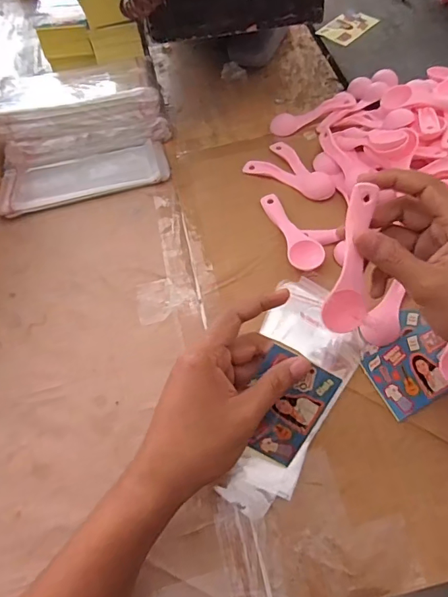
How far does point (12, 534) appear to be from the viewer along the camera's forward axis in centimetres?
36.0

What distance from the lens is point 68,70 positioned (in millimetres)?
582

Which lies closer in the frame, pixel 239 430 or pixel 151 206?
pixel 239 430

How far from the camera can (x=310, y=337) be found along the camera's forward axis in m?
0.41

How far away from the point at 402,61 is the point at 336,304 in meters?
0.49

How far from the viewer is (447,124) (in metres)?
0.47

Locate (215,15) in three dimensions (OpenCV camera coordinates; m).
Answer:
(-0.008, -0.317, 0.491)

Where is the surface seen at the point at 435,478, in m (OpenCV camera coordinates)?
(0.173, 0.147, 0.354)

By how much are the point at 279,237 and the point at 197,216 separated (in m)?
0.10

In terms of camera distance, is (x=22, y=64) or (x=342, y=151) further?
(x=22, y=64)

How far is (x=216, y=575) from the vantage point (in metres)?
0.33

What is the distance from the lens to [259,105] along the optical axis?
0.60 meters

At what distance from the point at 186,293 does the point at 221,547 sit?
0.22 m

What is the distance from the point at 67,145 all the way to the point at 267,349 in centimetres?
38.3

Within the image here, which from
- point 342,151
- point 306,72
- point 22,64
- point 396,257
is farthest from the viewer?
point 22,64

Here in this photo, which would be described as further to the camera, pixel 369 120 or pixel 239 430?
pixel 369 120

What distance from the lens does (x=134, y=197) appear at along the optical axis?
0.52 metres

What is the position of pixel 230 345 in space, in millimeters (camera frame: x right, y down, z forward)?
(5, 34, 321)

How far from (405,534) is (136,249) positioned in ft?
1.19

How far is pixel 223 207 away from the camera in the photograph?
50.2 cm

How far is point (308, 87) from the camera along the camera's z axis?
2.001ft

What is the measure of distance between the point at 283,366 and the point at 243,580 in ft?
0.52

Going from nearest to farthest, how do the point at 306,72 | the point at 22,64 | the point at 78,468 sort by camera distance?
the point at 78,468 → the point at 306,72 → the point at 22,64
